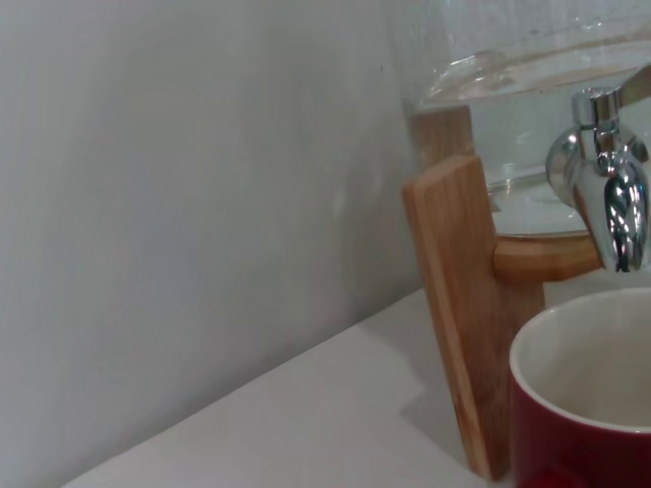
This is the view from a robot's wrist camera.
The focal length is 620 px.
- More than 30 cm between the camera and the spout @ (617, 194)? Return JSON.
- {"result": false}
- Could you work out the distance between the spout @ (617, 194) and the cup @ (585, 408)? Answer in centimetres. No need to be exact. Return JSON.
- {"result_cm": 9}
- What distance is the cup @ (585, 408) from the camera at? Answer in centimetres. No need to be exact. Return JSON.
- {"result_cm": 23}
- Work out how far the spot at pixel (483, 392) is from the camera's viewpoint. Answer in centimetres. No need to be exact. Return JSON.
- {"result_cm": 26}
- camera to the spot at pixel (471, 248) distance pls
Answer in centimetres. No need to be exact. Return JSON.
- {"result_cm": 24}
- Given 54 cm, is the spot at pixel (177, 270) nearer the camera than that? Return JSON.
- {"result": true}
